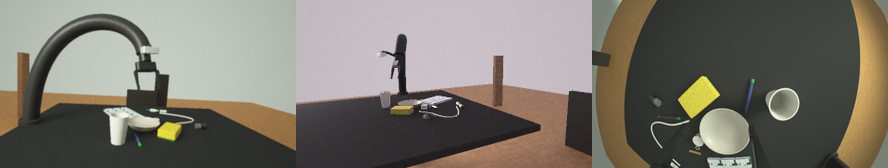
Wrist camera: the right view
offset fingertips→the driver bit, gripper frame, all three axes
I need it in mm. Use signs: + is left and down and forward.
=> [129, 237, 125]
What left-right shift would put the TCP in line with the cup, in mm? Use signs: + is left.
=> -151
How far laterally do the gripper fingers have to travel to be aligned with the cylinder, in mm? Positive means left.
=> 101
